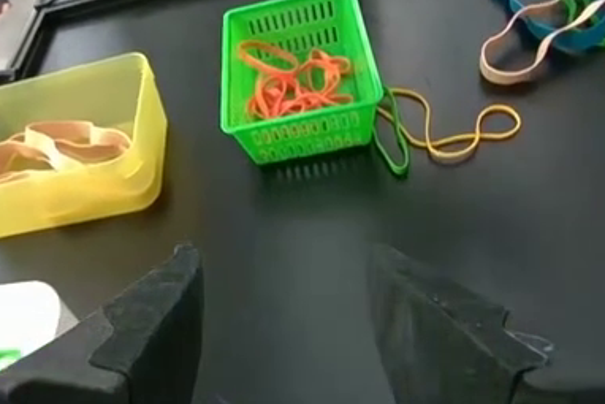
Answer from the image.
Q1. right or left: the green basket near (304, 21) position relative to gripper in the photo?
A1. right

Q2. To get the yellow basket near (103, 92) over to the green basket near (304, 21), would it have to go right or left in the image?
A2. right

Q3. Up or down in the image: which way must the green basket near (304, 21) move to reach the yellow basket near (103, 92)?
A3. down

